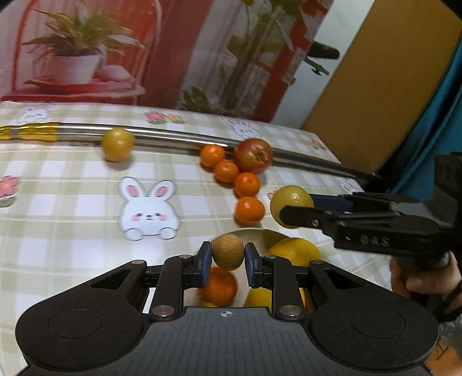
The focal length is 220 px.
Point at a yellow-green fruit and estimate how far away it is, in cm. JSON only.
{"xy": [228, 247], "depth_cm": 14.1}
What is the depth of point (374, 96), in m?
0.503
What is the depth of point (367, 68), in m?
0.472
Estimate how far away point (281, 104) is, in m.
1.052
